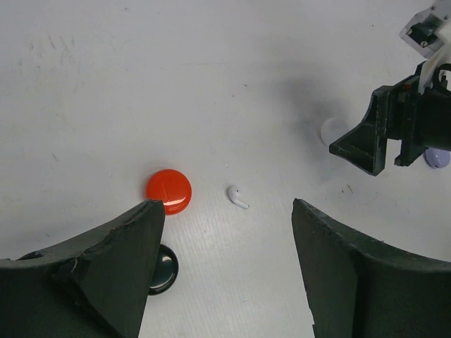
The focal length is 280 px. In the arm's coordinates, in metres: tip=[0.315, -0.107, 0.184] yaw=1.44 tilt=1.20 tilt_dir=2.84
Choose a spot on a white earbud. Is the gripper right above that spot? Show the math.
White earbud: at (234, 191)
Spot straight below the gripper: (166, 229)
Offset right in the picture ≈ 0.075 m
Offset up in the picture ≈ 0.046 m
Picture right, in the arm's axes = (cos(yaw), sin(yaw)) = (cos(1.44), sin(1.44)) = (0.130, 0.991)
Picture up, in the arm's axes = (-sin(yaw), cos(yaw)) = (-0.991, 0.130)
Move = offset right * picture right + offset up * picture up = 0.075 * (0.130, 0.991) + 0.046 * (-0.991, 0.130) = (-0.036, 0.080) m
Goal = tip + move = (0.315, -0.107) + (-0.036, 0.080) = (0.279, -0.027) m
Length of the move = sqrt((-0.036)^2 + 0.080^2) = 0.088 m
Lined up (within 0.02 m)? 0.088 >= 0.02, so no
